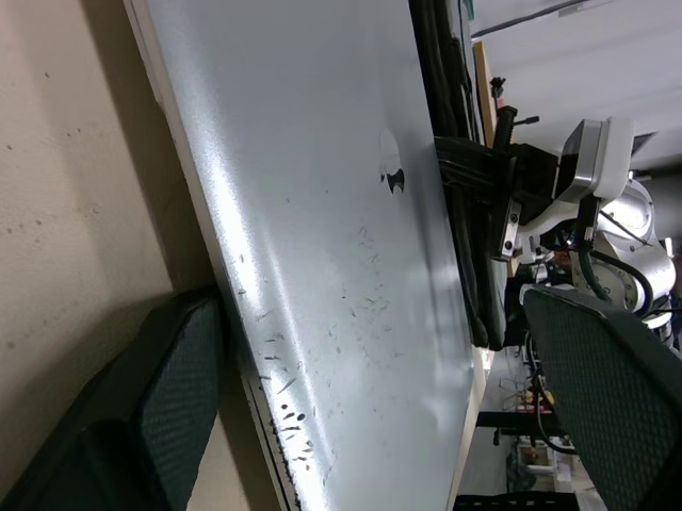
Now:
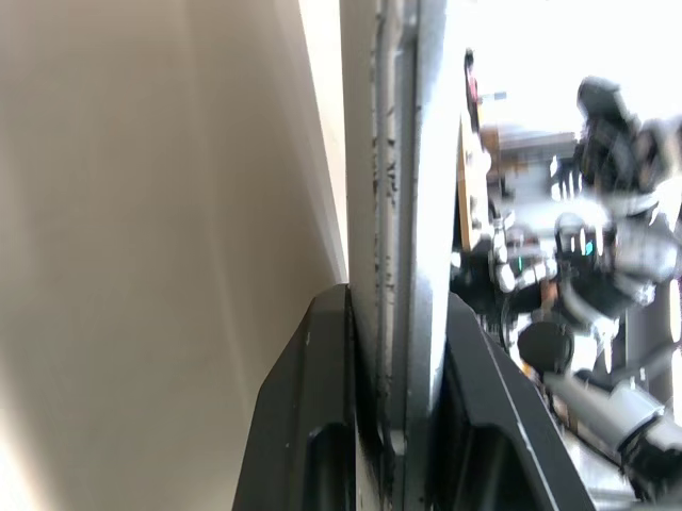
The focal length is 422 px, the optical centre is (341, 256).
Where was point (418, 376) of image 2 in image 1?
moved
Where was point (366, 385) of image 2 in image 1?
on the gripper
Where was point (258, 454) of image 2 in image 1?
on the gripper
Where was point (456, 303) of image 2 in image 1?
on the gripper
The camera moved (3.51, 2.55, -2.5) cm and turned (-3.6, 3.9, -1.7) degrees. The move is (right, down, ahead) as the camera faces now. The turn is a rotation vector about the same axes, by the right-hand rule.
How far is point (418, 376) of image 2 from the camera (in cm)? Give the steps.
In image 1: it moved, so can't triangulate
Depth by eye ≈ 5.9 cm
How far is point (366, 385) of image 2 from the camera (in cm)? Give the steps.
In image 1: it moves with the camera, so can't triangulate
Depth by eye ≈ 6.8 cm
